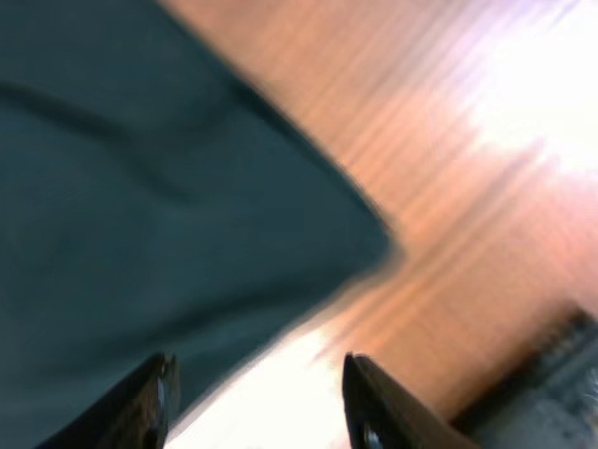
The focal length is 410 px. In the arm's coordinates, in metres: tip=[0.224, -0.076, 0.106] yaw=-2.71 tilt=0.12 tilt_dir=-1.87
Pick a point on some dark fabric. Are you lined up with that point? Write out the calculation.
Dark fabric: pixel (116, 220)
Spot straight below the gripper: (243, 214)
Error right in the image: about -0.065 m
Error up in the image: about -0.002 m
Image right, in the arm's axes = (cos(yaw), sin(yaw)) = (cos(-2.71), sin(-2.71)) = (-0.908, -0.418)
Image up, in the arm's axes = (-sin(yaw), cos(yaw)) = (0.418, -0.908)
Move = error right * image right + error up * image up = -0.065 * (-0.908, -0.418) + (-0.002) * (0.418, -0.908) = (0.058, 0.029) m
New position = tip + move = (0.224, -0.076) + (0.058, 0.029) = (0.282, -0.047) m
Length of the move = sqrt(0.058^2 + 0.029^2) = 0.065 m
Lined up (within 0.02 m)? 0.065 >= 0.02, so no
